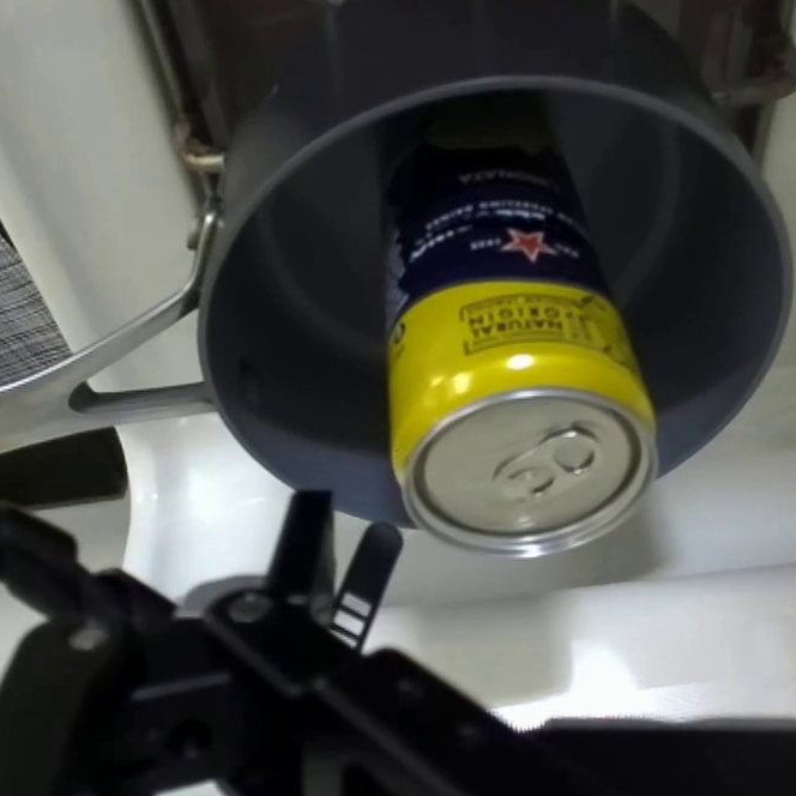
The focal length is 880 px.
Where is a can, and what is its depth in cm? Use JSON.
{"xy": [518, 335], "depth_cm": 17.0}
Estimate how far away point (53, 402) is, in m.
0.24
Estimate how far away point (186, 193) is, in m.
0.33
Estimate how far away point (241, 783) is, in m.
0.11
